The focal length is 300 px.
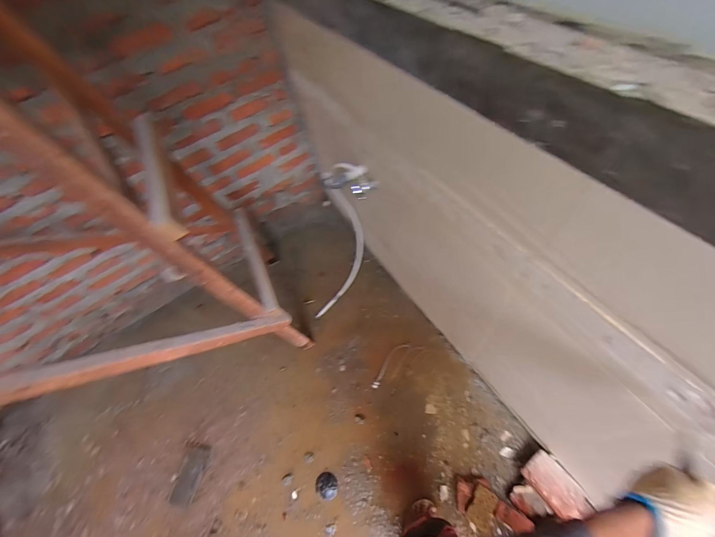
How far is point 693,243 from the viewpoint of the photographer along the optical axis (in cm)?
34.0

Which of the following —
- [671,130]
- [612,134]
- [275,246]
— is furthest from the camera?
[275,246]

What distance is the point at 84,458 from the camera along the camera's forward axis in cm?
122.5

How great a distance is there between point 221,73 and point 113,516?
1656 mm

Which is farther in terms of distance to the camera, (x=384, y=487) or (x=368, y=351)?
(x=368, y=351)

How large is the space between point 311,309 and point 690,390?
4.141 ft

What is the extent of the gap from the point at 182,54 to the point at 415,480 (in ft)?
5.52

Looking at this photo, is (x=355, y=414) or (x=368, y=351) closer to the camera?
(x=355, y=414)

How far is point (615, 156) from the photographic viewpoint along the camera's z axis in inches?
14.01

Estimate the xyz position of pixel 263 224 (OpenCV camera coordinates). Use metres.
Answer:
(-0.498, -0.236, 1.623)

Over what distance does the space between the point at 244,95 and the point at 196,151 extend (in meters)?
0.29

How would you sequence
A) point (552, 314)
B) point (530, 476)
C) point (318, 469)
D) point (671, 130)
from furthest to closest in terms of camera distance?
point (318, 469)
point (530, 476)
point (552, 314)
point (671, 130)

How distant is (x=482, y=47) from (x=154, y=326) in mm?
1585

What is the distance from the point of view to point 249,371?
1.33 m

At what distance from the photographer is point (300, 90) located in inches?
47.50

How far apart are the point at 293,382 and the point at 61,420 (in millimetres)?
986

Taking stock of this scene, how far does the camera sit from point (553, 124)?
40.1 centimetres

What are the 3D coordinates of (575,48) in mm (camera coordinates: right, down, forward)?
(261, -262, 364)

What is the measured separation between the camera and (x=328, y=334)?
4.611 feet

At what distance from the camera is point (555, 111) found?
391mm

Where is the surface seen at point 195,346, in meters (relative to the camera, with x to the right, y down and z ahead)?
(-0.488, 0.234, 0.916)

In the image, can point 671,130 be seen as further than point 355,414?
No

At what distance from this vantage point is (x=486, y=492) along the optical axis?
0.99m
